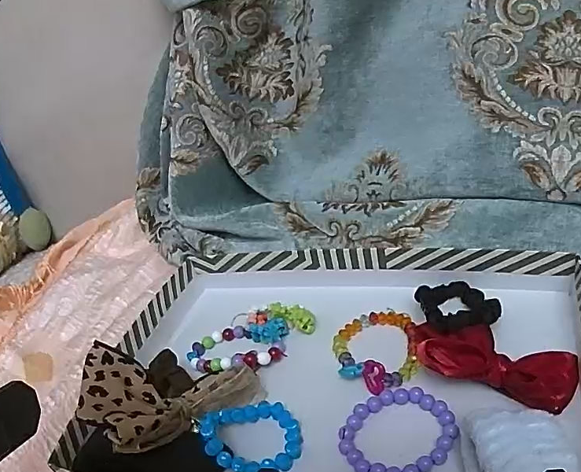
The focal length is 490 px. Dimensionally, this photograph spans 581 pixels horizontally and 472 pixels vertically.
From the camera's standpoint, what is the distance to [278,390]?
31.5 centimetres

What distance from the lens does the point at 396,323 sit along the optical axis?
0.336 meters

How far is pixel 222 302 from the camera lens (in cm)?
42.4

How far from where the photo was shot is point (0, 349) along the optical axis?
483 mm

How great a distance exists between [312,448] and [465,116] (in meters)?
0.311

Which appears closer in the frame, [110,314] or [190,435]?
[190,435]

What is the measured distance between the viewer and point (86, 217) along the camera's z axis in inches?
31.17

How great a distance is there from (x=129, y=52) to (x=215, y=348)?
45.0 cm

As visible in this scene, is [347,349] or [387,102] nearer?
[347,349]

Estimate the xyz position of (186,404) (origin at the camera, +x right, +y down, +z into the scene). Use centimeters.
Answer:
(-6.9, 10.3, 29.2)

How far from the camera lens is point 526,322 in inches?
11.92

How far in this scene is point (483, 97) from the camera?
0.398 meters

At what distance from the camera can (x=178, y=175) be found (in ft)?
1.754

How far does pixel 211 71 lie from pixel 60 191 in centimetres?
44.5

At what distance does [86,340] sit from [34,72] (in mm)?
503

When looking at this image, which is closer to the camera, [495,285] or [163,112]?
[495,285]

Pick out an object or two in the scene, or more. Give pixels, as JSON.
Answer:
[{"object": "purple bracelet", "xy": [400, 436]}]

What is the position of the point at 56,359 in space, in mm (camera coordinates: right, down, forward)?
(-244, 108, 445)
